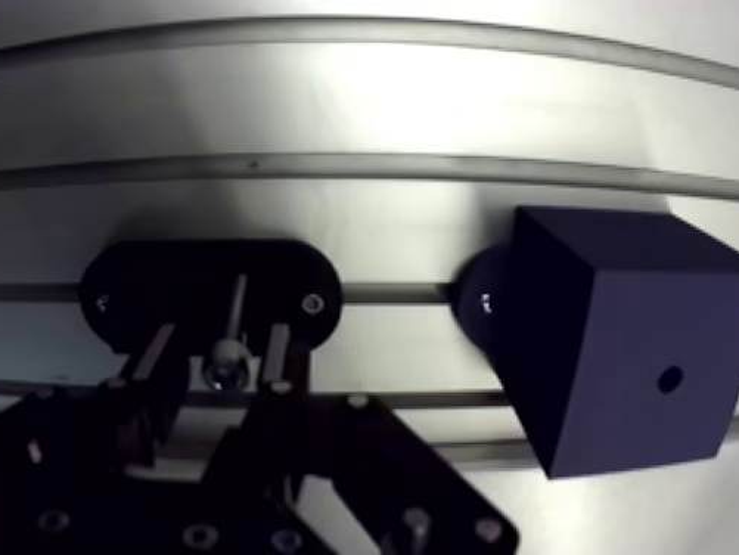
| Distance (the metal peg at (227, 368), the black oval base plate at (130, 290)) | 0.063 meters |
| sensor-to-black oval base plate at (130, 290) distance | 0.207 meters |
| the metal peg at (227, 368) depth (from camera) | 0.170 meters |
